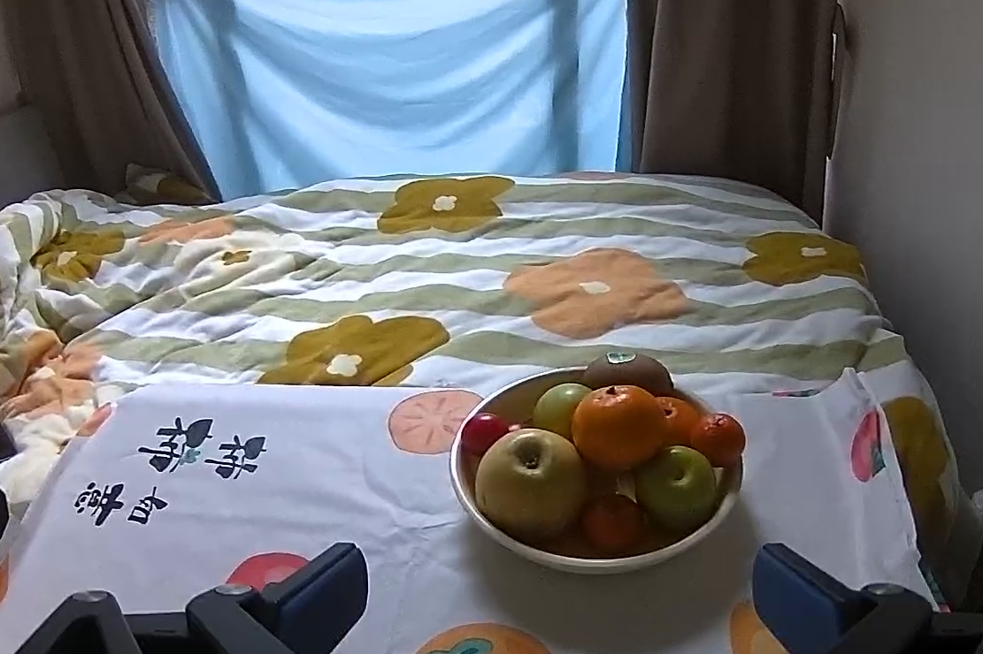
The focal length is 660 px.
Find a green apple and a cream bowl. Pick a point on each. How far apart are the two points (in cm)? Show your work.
Green apple: pixel (677, 487), depth ~ 40.0 cm
Cream bowl: pixel (706, 534), depth ~ 38.7 cm
Difference across the image ~ 3.2 cm
Depth difference = 40.0 - 38.7 = 1.3 cm
Distance = sqrt(difference across the image**2 + depth difference**2) = sqrt(3.2**2 + 1.3**2) = 3.5 cm
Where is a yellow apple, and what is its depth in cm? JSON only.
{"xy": [529, 485], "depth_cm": 39.3}
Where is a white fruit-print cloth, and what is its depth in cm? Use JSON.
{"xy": [334, 498], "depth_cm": 46.2}
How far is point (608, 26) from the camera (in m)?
1.502
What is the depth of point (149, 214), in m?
1.346
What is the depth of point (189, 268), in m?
1.149
